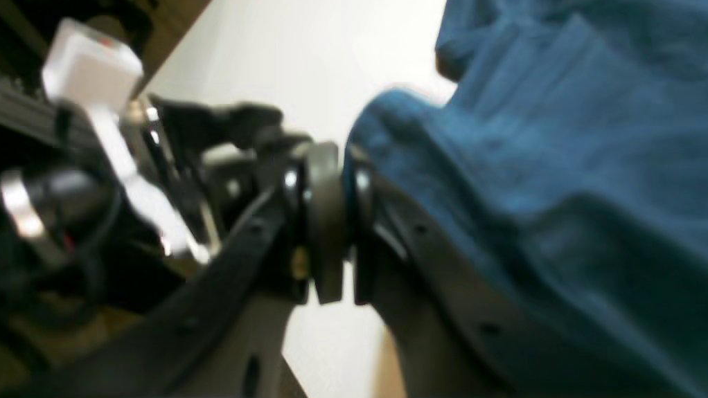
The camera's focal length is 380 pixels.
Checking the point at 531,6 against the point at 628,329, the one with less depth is the point at 628,329.
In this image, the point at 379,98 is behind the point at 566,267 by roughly 89 millimetres.
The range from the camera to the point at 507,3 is 258 millimetres.
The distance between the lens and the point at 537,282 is 193 millimetres.
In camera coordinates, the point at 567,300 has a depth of 183 millimetres.
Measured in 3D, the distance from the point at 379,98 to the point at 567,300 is 177 millimetres.
